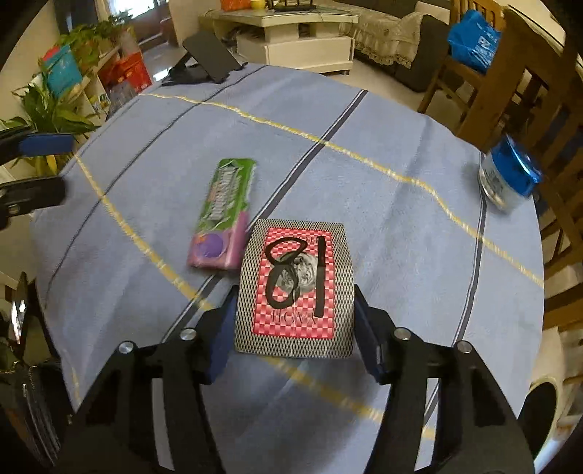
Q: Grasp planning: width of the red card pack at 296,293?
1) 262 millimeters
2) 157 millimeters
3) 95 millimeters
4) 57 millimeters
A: 4
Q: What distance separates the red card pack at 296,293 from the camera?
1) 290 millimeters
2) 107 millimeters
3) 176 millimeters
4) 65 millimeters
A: 2
